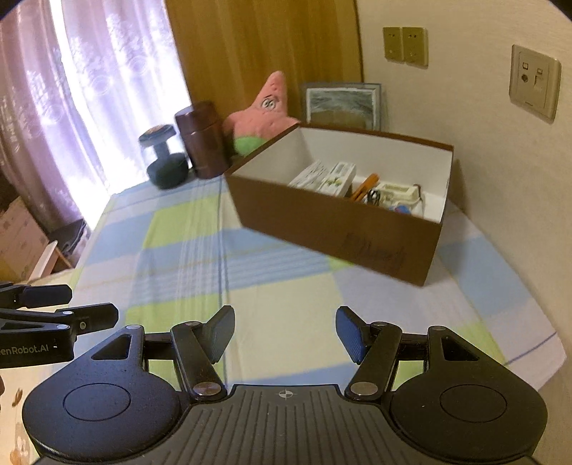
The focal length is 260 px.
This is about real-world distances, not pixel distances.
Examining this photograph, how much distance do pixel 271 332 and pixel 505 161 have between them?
43.2cm

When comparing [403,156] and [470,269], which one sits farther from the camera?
[403,156]

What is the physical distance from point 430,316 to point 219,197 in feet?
1.61

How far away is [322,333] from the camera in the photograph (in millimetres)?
324

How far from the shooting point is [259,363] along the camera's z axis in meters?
0.31

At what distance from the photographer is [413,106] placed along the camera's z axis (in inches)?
19.37

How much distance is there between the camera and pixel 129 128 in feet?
4.30

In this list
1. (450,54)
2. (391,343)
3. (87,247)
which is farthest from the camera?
(87,247)

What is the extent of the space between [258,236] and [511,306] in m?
0.43

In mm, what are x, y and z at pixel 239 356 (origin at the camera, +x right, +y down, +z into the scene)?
(-57, 136, 317)

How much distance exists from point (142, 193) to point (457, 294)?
78.6 centimetres

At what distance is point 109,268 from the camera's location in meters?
0.48

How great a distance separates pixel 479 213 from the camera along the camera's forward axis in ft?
1.26

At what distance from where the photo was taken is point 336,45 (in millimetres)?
577

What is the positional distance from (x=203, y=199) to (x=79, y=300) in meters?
0.36

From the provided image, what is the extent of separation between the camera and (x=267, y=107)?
23.95 inches

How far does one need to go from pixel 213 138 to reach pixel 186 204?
17.9cm

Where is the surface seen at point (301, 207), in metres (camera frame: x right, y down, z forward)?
(0.024, -0.057, 0.369)

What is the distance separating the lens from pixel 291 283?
0.39 meters

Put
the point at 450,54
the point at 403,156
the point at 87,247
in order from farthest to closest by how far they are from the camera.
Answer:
1. the point at 87,247
2. the point at 403,156
3. the point at 450,54

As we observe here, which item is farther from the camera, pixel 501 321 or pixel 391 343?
pixel 501 321

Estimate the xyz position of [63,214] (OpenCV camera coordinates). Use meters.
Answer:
(-1.668, -0.262, 1.503)

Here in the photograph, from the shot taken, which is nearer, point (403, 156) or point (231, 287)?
point (231, 287)
